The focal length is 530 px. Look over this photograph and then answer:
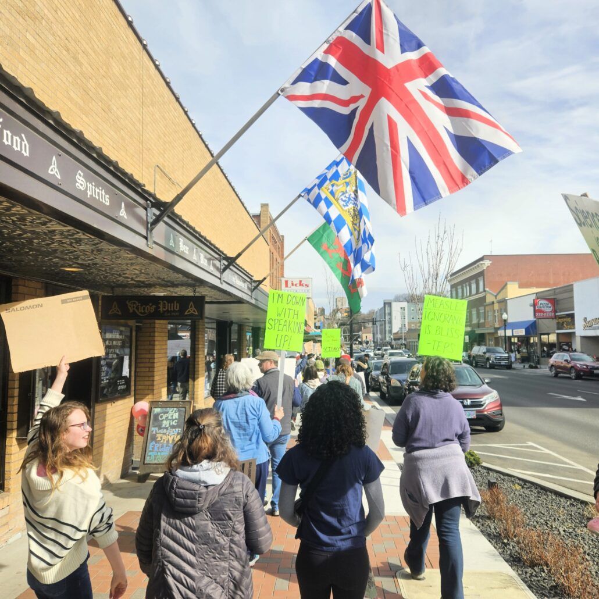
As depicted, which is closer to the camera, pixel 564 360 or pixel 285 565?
pixel 285 565

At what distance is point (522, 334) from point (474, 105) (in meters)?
49.4

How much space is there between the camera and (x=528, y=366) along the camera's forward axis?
41219 mm

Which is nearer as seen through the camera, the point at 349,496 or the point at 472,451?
the point at 349,496

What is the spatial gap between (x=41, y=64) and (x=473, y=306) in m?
69.7

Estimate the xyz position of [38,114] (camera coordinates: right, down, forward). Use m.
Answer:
(-1.39, -0.98, 2.81)

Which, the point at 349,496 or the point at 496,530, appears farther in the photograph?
the point at 496,530

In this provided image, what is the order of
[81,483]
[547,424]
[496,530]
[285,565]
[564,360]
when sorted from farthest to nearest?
[564,360]
[547,424]
[496,530]
[285,565]
[81,483]

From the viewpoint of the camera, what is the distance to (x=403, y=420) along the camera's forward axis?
402cm

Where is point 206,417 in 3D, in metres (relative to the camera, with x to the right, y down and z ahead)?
(-0.47, 0.60, 2.69)

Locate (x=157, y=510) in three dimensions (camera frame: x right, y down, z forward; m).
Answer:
(-0.67, 1.00, 2.49)

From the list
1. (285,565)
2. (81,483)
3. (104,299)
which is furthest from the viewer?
(104,299)

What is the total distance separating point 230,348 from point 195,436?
1544 cm

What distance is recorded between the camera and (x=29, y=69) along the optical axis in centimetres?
452

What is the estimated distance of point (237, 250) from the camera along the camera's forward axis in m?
15.4

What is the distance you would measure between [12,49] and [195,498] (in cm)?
393

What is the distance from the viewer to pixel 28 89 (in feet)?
8.68

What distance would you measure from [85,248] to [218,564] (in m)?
2.79

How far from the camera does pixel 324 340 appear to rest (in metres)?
14.8

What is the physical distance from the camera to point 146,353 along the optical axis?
28.4ft

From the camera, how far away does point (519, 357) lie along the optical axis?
51750 millimetres

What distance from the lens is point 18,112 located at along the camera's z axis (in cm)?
265

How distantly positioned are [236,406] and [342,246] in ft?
21.8
